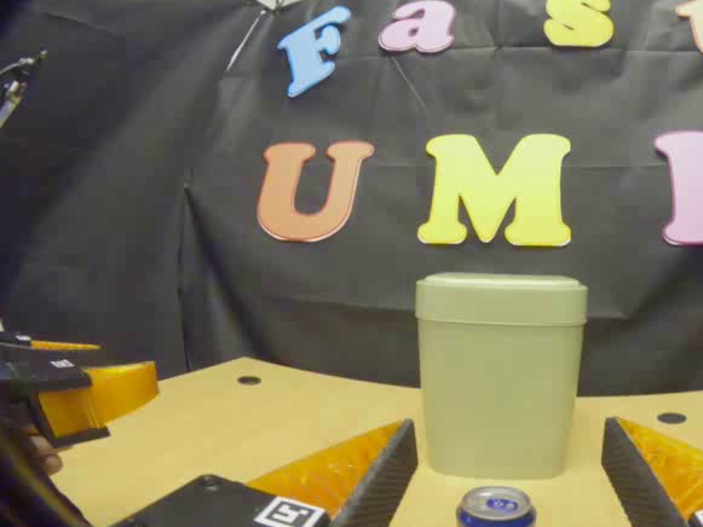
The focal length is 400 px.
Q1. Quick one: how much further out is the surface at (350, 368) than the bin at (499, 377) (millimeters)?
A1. It's 531 mm deeper.

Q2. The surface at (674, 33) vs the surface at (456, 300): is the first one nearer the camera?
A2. no

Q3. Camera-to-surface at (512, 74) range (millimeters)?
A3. Close to 838 mm.

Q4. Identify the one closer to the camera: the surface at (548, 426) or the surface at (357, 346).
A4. The surface at (548, 426) sits closer.

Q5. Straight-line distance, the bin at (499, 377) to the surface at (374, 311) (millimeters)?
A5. I'd say 524 mm.

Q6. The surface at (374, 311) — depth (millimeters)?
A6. I'd say 913 mm.

